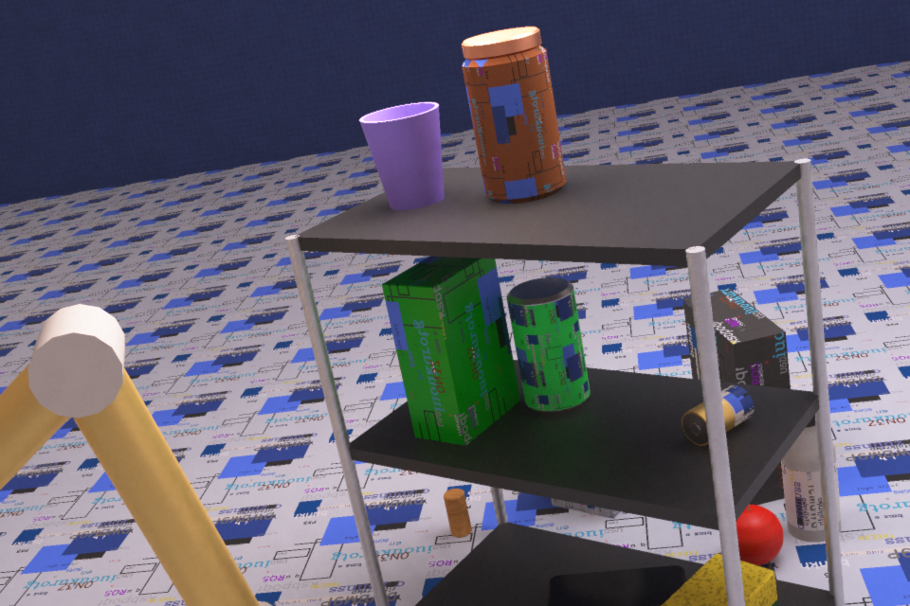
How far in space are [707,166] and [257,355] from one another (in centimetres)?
126.1

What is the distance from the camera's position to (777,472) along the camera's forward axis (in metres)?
1.282

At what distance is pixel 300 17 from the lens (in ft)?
12.135

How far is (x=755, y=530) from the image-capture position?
1156 mm

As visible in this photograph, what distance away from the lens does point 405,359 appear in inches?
41.53

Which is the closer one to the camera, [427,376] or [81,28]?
[427,376]

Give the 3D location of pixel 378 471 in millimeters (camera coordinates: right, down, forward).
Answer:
(-108, 237, 1548)

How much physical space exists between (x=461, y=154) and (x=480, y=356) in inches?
94.75

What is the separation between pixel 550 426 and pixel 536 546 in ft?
0.882

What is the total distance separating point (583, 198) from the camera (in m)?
0.965

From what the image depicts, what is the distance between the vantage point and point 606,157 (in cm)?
303.2

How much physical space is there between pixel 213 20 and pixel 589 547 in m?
2.945

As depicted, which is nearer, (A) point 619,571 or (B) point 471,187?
(B) point 471,187

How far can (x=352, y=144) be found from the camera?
3.835m

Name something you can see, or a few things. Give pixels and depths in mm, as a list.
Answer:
- cup (407, 153): 1014 mm
- box (452, 347): 1026 mm

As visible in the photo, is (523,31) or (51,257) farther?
(51,257)

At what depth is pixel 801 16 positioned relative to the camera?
3.509 meters

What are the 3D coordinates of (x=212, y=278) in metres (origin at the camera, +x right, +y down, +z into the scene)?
(-0.578, -0.058, 2.622)
